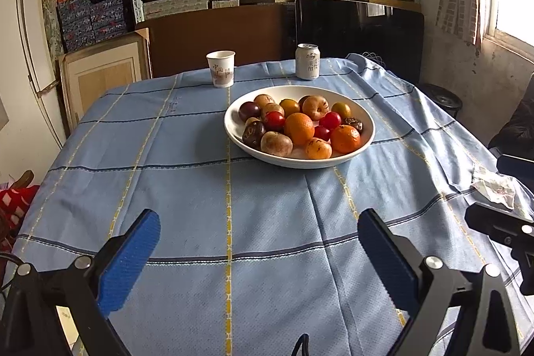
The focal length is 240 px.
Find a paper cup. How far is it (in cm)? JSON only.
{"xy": [221, 61], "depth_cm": 56.7}
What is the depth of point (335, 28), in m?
1.26
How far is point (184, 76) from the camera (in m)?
0.68
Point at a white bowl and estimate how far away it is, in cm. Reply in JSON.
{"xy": [293, 91], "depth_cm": 50.7}
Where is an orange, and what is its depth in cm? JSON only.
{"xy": [345, 141], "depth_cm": 34.2}
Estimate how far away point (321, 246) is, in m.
0.24
